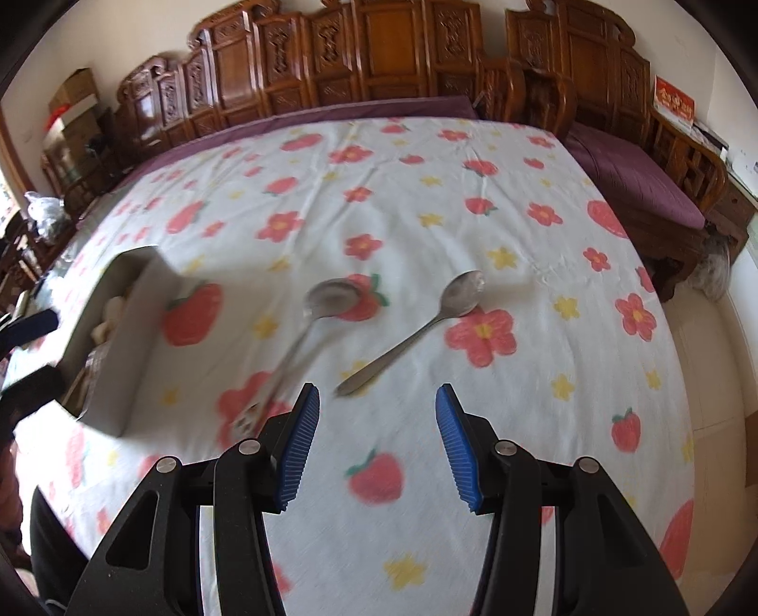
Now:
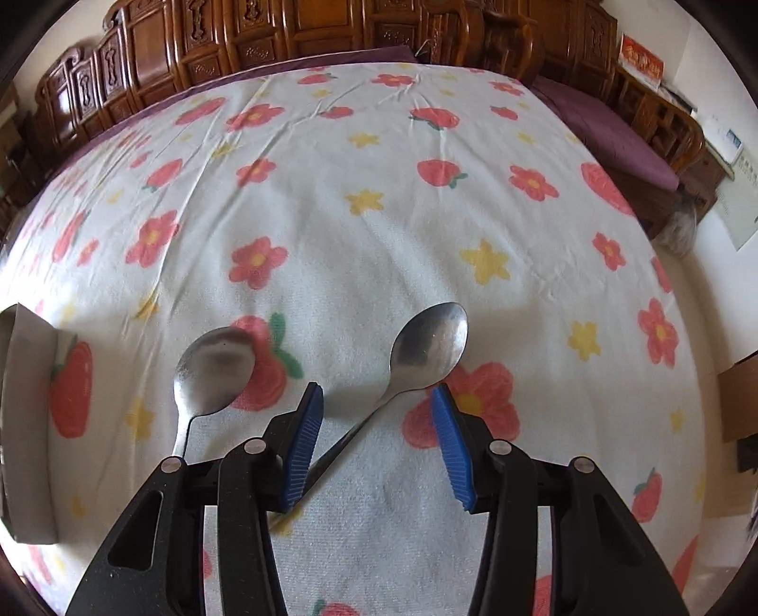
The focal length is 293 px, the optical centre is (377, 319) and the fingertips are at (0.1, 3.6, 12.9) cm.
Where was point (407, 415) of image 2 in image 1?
[447, 330]
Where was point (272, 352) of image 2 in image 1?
[371, 292]
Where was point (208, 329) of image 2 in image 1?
[328, 278]
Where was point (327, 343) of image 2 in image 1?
[405, 289]
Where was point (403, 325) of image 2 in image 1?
[448, 283]
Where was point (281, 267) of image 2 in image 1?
[378, 250]
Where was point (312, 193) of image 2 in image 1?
[397, 212]
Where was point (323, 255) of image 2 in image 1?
[404, 246]
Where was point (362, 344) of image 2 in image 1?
[425, 292]
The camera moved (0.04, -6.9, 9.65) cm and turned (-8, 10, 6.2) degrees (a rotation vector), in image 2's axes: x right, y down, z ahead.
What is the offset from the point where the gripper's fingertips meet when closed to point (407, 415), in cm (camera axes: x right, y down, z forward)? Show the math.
In image 1: (447, 330)
Lens distortion: small
Without the rotation = (447, 330) rotated by (8, -10, -6.2) degrees = (393, 284)
Parallax in y = 284 − 415 = -131 px
Pixels from centre = 284 − 319 = -35 px
Depth = (focal length × move down − pixels from centre × move ahead) / parallax = (293 × (-6.9) − (-35) × 9.65) / (-131) = (-2021.7 − (-337.75)) / (-131) = -1683.95 / (-131) = 12.9 cm
Right of the camera = (x − centre x) × depth / focal length = (407 − 377) × 12.9 / 293 = 1.3 cm
Down from the camera = (y − centre y) × depth / focal length = (415 − 319) × 12.9 / 293 = 4.2 cm
Offset = (right, down, depth) − fingertips = (1.3, 4.2, 12.9) − (0.1, 3.6, 12.9) = (1.2, 0.6, 0.0) cm
Is that point where the fingertips would close? yes
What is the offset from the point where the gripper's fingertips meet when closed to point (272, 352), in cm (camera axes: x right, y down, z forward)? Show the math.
In image 1: (371, 292)
Lens distortion: small
Without the rotation = (371, 292) rotated by (8, -10, -6.2) degrees = (313, 253)
Parallax in y = 253 − 352 = -99 px
Pixels from centre = 253 − 319 = -66 px
Depth = (focal length × move down − pixels from centre × move ahead) / parallax = (293 × (-6.9) − (-66) × 9.65) / (-99) = (-2021.7 − (-636.9)) / (-99) = -1384.8 / (-99) = 14.0 cm
Right of the camera ≈ -5.2 cm
Down from the camera ≈ 1.6 cm
Offset = (right, down, depth) − fingertips = (-5.2, 1.6, 14.0) − (0.1, 3.6, 12.9) = (-5.3, -2.0, 1.1) cm
Is that point where the fingertips would close? no
